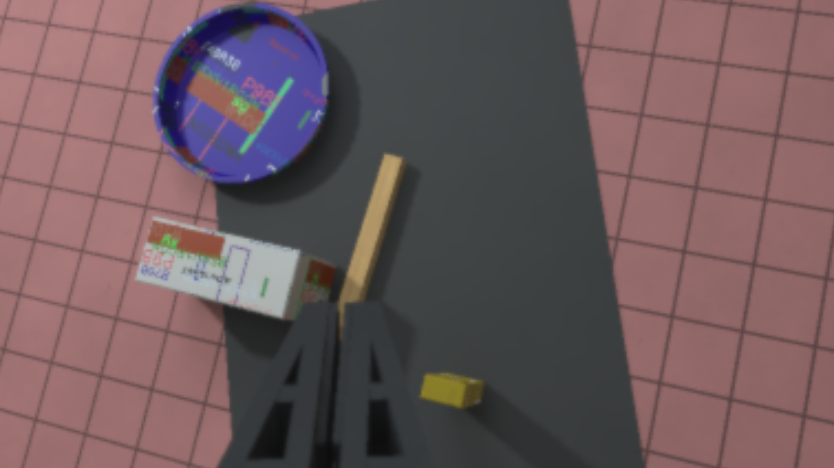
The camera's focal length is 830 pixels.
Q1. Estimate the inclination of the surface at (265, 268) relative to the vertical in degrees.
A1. 90

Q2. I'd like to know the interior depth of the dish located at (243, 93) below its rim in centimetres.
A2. 1.4

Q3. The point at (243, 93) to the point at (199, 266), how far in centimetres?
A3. 11.7

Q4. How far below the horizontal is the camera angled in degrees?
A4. 75

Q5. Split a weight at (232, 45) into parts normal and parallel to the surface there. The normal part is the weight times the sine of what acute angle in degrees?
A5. 90

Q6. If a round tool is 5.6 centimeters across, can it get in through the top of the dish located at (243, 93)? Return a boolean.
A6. True

